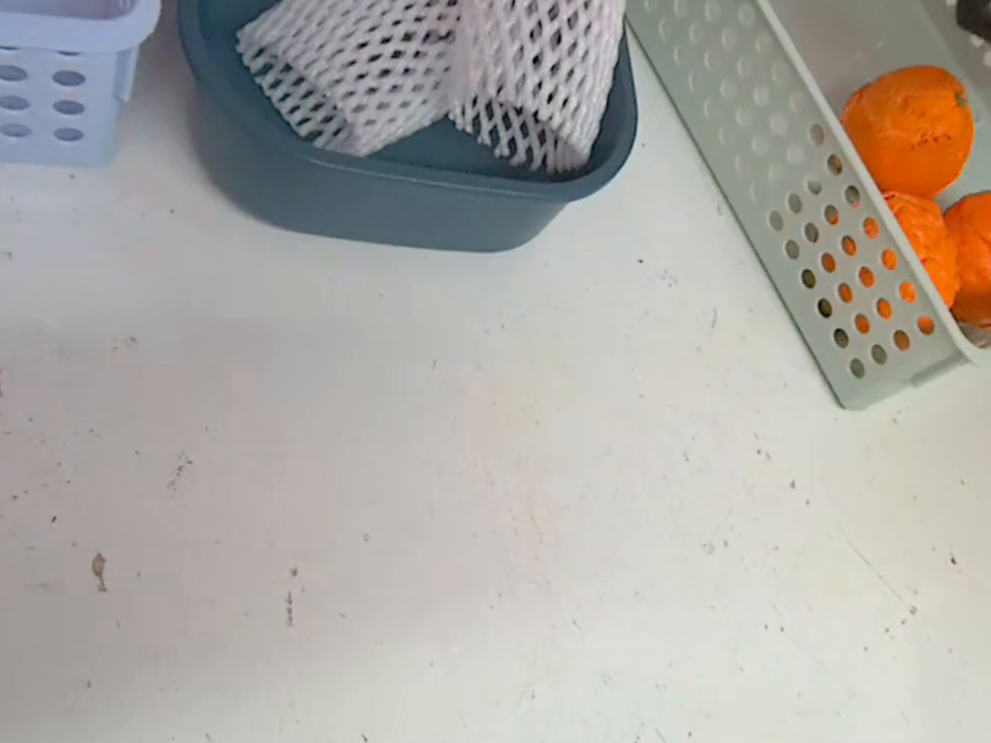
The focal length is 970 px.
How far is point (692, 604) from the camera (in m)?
0.37
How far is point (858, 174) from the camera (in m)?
0.39
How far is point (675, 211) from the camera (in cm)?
45.0
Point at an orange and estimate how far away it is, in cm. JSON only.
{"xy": [909, 114], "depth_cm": 47.5}
